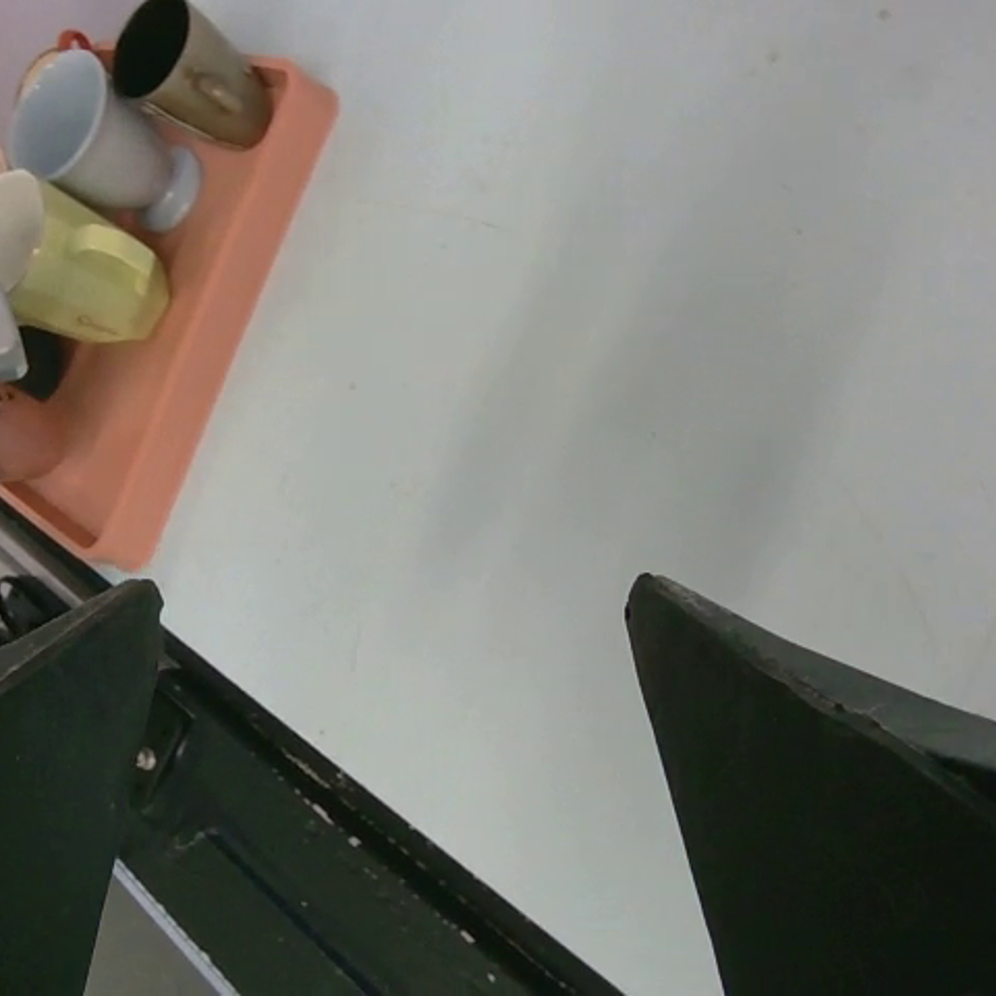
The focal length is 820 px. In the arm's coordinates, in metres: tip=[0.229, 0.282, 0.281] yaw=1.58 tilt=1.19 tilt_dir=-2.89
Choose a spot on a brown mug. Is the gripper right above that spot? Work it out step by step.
Brown mug: at (198, 71)
Spot straight below the gripper: (693, 655)
Error right in the picture ~ -0.221 m
Error up in the picture ~ 0.330 m
Picture right, in the arm's axes = (cos(yaw), sin(yaw)) = (cos(1.58), sin(1.58)) = (-0.009, 1.000)
Picture up, in the arm's axes = (-sin(yaw), cos(yaw)) = (-1.000, -0.009)
Move = error right * picture right + error up * picture up = -0.221 * (-0.009, 1.000) + 0.330 * (-1.000, -0.009) = (-0.328, -0.224) m
Target = tip + move = (0.229, 0.282) + (-0.328, -0.224) = (-0.099, 0.058) m
Length of the move = sqrt((-0.328)**2 + (-0.224)**2) = 0.397 m
Lined up (within 0.02 m)? 0.397 >= 0.02, so no
